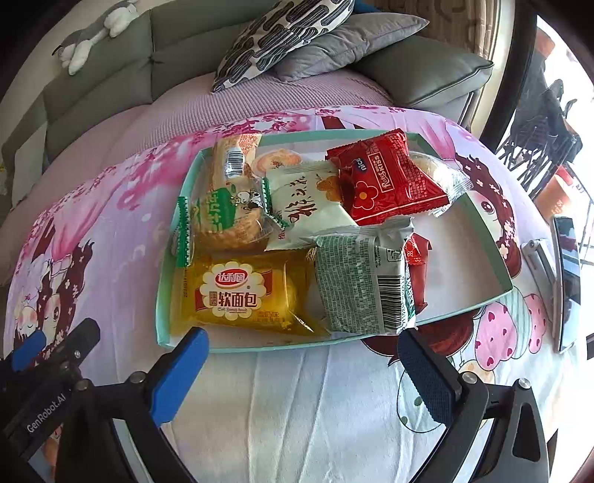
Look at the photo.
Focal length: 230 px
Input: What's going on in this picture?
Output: A robot gripper with two jaws faces a shallow tray of packaged snacks on a table with a cartoon-print cloth, with a sofa behind it.
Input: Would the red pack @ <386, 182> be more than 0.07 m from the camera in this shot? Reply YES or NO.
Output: YES
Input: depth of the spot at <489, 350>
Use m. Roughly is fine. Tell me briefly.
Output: Somewhere near 0.14 m.
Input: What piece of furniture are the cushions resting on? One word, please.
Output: Sofa
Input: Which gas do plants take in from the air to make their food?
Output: Carbon dioxide
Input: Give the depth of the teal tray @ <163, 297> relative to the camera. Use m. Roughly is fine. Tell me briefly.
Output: 0.15 m from the camera.
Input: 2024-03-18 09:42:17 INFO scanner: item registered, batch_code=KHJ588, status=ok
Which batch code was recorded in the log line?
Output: KHJ588
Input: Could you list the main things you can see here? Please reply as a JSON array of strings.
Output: ["snack packets", "shallow tray", "patterned tablecloth", "sofa", "cushions", "plush toy", "gripper jaws"]
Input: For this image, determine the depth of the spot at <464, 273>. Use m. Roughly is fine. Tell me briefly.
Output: 0.18 m from the camera.
